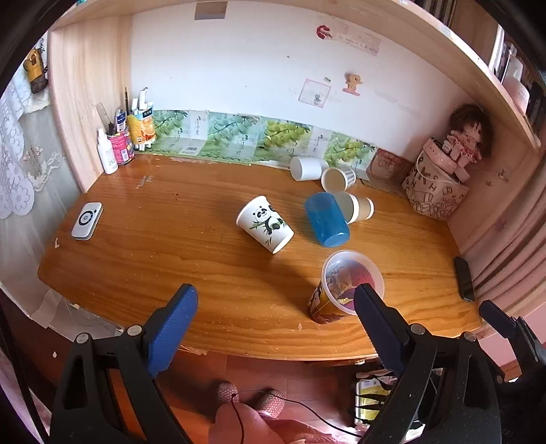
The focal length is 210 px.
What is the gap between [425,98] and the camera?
0.402 metres

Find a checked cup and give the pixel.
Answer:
(338, 178)

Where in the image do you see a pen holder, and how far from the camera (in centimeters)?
[119, 147], 42.0 centimeters

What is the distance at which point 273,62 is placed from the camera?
0.404 m

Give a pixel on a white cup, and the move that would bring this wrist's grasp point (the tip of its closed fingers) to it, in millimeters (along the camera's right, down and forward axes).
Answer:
(305,168), offset (77, -179, 357)

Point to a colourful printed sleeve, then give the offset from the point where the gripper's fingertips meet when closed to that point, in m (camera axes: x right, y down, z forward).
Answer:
(342, 290), offset (0.103, 0.058, 0.165)

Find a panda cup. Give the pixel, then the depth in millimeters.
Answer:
(264, 224), 342 millimeters

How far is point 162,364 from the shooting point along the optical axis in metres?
0.065

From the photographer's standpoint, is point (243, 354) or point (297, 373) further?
point (297, 373)

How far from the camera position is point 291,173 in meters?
0.532

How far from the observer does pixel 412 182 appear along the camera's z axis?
1.875ft

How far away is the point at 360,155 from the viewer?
59.1 cm

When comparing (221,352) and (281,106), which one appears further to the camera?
(281,106)

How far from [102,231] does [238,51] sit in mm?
521

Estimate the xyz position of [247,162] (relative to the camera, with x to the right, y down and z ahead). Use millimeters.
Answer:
(-70, -177, 539)

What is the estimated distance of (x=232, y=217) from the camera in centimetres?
41.2

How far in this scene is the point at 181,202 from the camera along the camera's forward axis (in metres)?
0.412

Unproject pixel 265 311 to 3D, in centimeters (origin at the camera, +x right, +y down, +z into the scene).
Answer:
(-1.3, 12.7, 30.6)

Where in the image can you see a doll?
(467, 139)

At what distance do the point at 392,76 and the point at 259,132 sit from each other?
421mm

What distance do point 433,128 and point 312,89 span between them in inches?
16.27

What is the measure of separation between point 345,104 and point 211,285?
543 mm

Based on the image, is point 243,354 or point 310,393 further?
point 310,393
